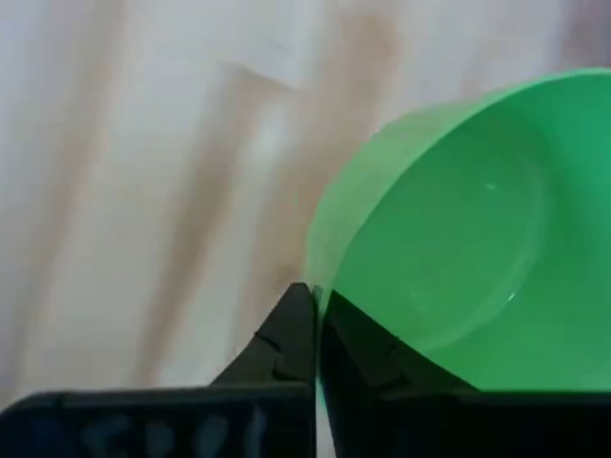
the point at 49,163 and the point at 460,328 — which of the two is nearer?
the point at 460,328

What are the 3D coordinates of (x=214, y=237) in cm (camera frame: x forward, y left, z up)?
(21.6, 4.8, -0.4)

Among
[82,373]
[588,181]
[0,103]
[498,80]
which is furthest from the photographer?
[498,80]

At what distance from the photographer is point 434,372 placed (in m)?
0.065

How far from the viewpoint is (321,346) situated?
87mm

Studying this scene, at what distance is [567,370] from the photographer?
0.142 metres

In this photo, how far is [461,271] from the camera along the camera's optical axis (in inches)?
5.98

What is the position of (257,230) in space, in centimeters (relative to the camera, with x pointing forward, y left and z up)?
(22.1, 2.6, -0.1)

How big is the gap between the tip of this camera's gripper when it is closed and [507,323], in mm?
84

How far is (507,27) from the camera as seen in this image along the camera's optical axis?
0.244m

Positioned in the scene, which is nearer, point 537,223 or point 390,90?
point 537,223

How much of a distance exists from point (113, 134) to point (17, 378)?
0.438ft

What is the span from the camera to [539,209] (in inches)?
5.91

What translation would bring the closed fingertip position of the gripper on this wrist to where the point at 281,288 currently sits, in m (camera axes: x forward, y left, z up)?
(0.119, 0.017, -0.013)

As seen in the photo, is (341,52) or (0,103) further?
(341,52)

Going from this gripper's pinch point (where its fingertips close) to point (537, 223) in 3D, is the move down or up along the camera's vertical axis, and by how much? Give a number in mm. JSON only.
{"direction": "up", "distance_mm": 22}

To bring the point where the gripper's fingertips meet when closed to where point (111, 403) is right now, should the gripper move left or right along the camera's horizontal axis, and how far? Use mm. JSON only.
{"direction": "left", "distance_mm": 20}

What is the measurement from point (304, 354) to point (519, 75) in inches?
9.73

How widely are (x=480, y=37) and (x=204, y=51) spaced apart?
15.6cm

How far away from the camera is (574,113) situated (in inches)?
4.82

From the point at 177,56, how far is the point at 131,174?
63mm

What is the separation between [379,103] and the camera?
23.0cm

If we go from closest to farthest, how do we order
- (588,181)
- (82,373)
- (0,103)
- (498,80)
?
(588,181)
(0,103)
(82,373)
(498,80)

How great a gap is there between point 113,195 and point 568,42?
0.276m

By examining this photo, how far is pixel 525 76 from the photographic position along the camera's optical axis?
25.1 centimetres

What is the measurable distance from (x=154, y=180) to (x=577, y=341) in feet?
0.622

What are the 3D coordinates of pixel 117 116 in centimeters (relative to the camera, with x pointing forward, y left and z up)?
(19.6, 9.2, 5.5)
